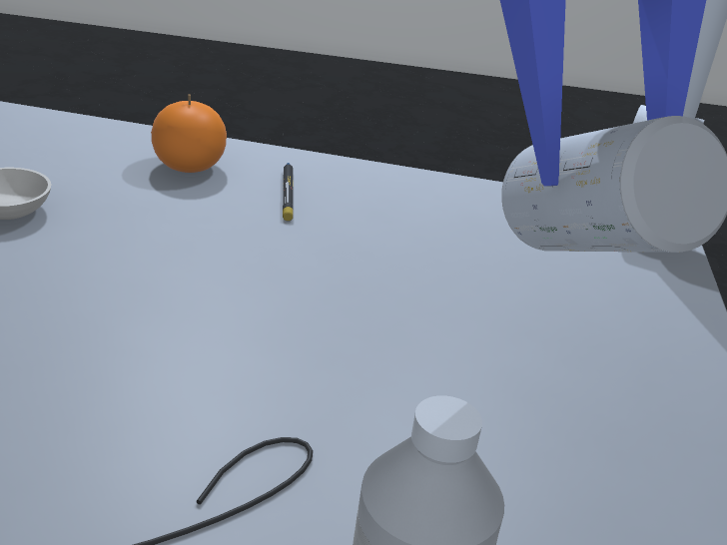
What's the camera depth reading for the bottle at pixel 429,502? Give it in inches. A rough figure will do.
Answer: 15 inches, roughly.
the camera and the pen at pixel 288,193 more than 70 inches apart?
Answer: No.
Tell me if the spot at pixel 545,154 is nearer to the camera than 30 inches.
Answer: Yes.
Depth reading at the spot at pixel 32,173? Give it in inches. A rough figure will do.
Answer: Roughly 33 inches.
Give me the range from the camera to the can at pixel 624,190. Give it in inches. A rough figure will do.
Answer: Its depth is about 16 inches.
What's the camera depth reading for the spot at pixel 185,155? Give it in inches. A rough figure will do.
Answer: The camera is 35 inches from the spot at pixel 185,155.
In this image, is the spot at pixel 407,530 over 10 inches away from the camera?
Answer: Yes.
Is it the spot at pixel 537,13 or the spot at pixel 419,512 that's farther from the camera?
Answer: The spot at pixel 537,13 sits farther back.
